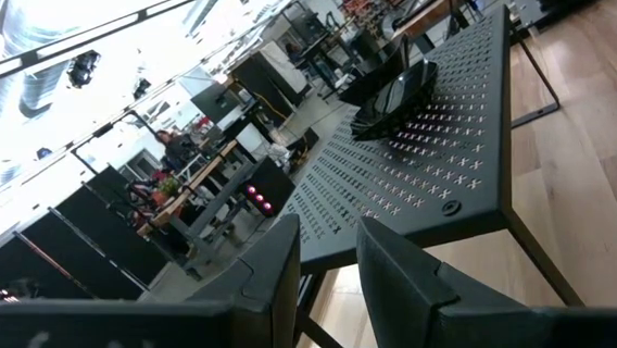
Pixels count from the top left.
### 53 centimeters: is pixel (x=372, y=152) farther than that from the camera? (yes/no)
no

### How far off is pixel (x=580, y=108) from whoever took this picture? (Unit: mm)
The distance between the lens and pixel (x=580, y=108) is 362 millimeters.

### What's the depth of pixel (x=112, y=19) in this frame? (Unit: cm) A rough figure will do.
From where the picture was taken, pixel (x=112, y=19) is about 301 centimeters away.

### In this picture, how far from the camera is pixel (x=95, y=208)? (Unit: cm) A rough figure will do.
The depth of pixel (x=95, y=208) is 364 centimeters.

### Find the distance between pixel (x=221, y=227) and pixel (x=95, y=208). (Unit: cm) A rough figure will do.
Pixel (x=95, y=208) lies at a distance from pixel (x=221, y=227) of about 133 centimeters.

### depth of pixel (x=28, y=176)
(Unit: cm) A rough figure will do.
Looking through the camera, pixel (x=28, y=176) is about 340 centimeters away.

